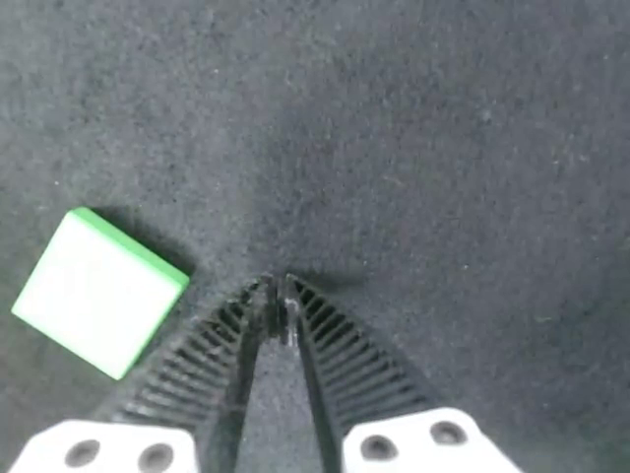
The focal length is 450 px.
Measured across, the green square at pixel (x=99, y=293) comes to 4 cm.
